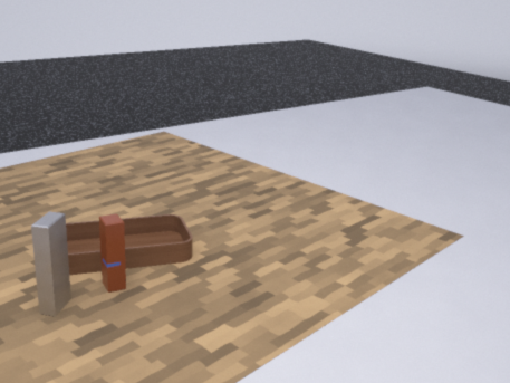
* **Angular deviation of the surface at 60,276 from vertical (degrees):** 0
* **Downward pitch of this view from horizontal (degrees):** 22
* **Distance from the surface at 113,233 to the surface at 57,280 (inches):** 2.0
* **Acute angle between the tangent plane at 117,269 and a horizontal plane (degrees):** 90
